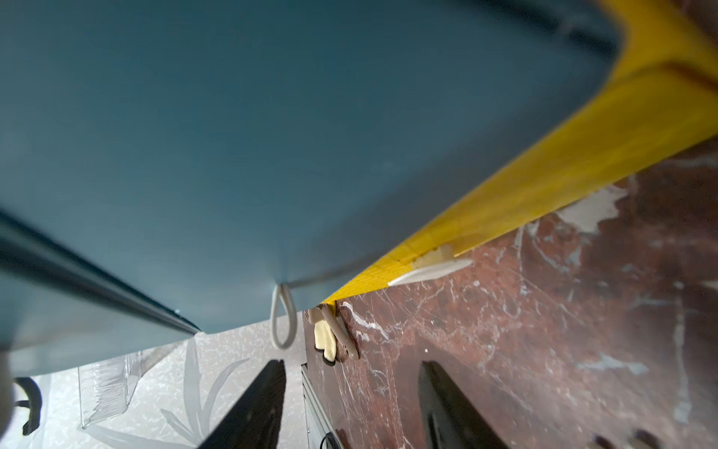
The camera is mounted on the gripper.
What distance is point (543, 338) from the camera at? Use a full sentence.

The depth of point (543, 338) is 0.120 m.

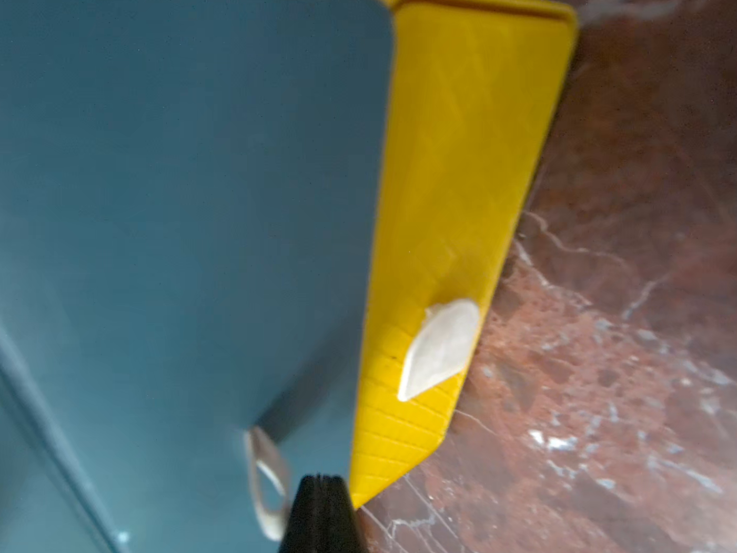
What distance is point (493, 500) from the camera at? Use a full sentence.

The depth of point (493, 500) is 0.191 m.

